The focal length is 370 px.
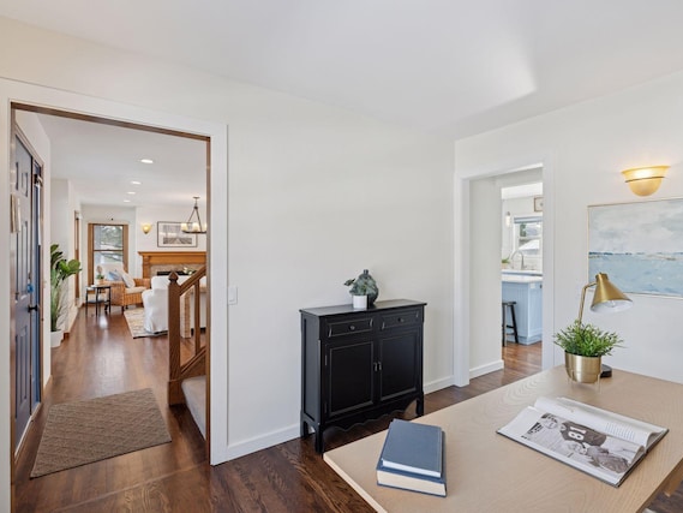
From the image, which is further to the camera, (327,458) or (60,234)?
(60,234)

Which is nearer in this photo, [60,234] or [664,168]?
[664,168]

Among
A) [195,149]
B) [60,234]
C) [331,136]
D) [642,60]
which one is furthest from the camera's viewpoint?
[60,234]

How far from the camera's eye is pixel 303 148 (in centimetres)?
283

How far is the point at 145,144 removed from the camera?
408 cm

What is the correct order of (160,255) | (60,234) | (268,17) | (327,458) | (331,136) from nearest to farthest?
(327,458) < (268,17) < (331,136) < (60,234) < (160,255)

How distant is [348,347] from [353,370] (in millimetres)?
182

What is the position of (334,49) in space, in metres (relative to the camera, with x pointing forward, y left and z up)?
(2.14, 0.04, 1.18)

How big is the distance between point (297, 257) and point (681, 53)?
8.75 ft

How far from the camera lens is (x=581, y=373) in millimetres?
1669

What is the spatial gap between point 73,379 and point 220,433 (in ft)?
8.42

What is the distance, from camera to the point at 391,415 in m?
3.18

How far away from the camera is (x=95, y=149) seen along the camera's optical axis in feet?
14.2

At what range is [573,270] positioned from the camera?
2881 millimetres

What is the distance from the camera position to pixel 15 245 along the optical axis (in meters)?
2.37

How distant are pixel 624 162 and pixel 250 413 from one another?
3159mm

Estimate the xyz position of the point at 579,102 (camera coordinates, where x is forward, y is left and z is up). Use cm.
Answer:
(283, -182, 117)

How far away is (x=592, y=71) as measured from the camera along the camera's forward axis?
2346mm

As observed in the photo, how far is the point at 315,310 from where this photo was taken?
9.02ft

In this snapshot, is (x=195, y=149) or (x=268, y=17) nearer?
(x=268, y=17)

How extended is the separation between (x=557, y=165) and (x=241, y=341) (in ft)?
9.15

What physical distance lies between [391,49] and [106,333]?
6157 mm

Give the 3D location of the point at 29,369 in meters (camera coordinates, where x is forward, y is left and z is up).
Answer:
(3.02, 2.51, -0.91)
